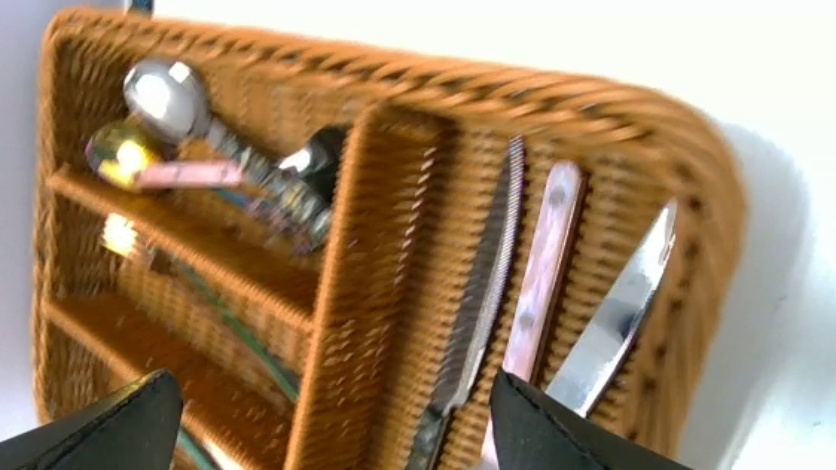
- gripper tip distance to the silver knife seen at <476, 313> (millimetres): 108
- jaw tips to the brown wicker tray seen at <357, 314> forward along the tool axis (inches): 3.0
